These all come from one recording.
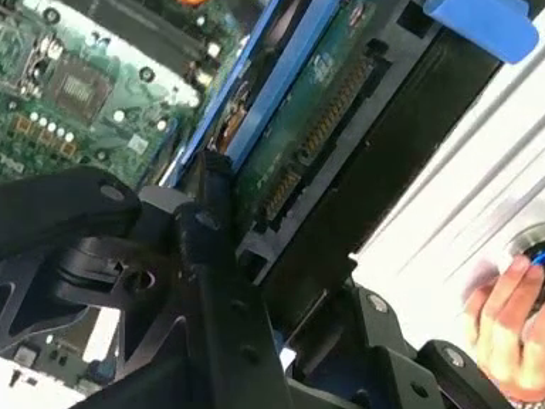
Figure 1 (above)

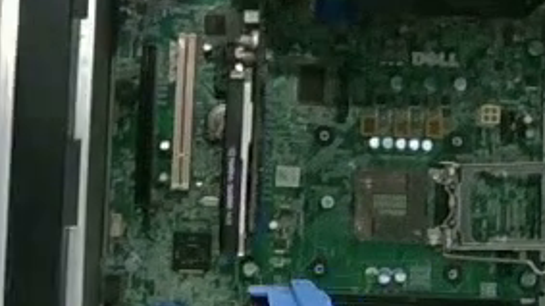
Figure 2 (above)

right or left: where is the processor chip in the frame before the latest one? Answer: left
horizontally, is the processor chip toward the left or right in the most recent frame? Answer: right
